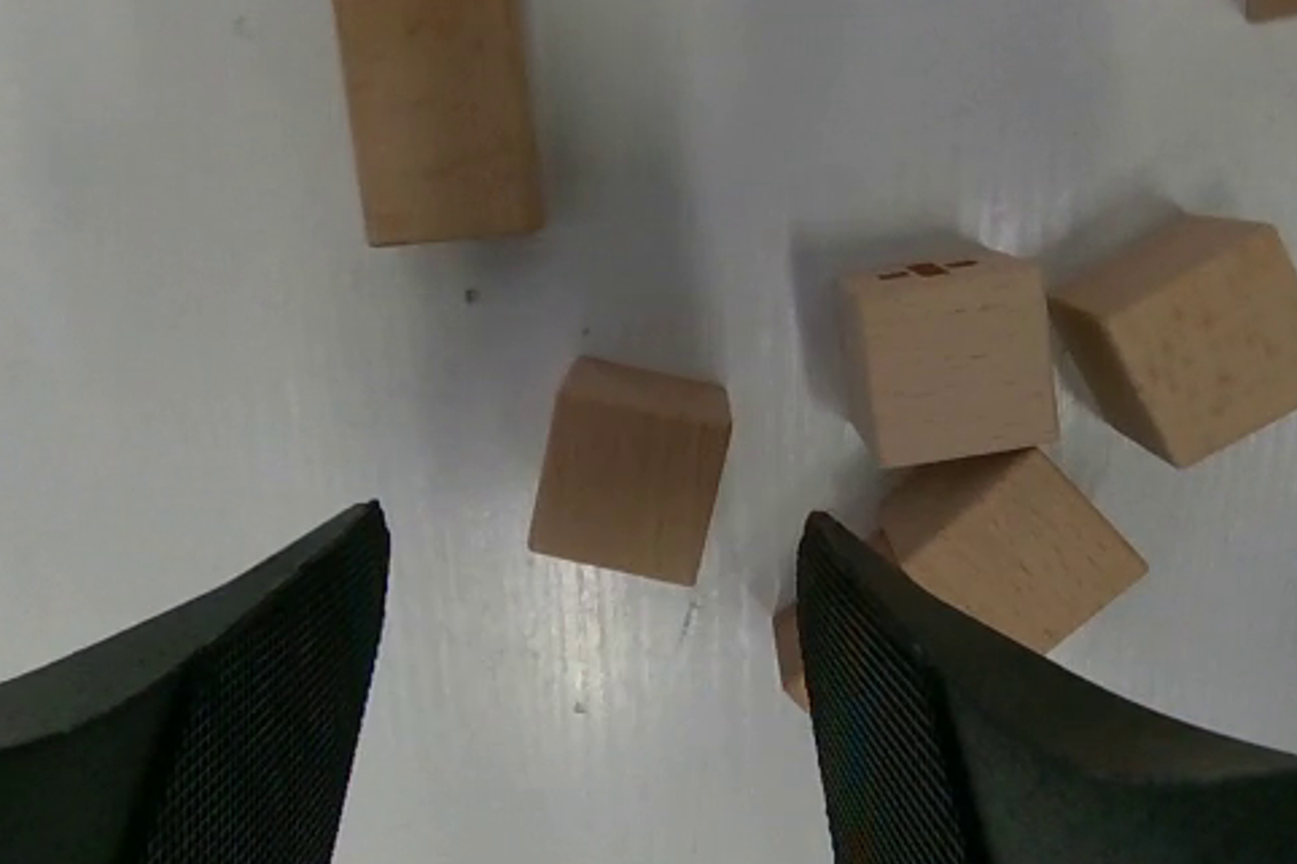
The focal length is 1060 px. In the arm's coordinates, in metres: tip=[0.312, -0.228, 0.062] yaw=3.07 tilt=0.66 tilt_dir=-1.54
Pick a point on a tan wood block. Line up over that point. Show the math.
Tan wood block: pixel (431, 44)
Spot straight below the gripper: (608, 476)
Offset right in the picture ≈ -0.031 m
Offset up in the picture ≈ 0.070 m
Picture right, in the arm's axes = (cos(yaw), sin(yaw)) = (cos(3.07), sin(3.07)) = (-0.997, 0.072)
Picture up, in the arm's axes = (-sin(yaw), cos(yaw)) = (-0.072, -0.997)
Move = offset right * picture right + offset up * picture up = -0.031 * (-0.997, 0.072) + 0.070 * (-0.072, -0.997) = (0.026, -0.072) m
Target = tip + move = (0.312, -0.228) + (0.026, -0.072) = (0.338, -0.300) m
Distance to move = sqrt(0.026^2 + (-0.072)^2) = 0.077 m
Lined up before the move (within 0.02 m)? 0.077 >= 0.02, so no
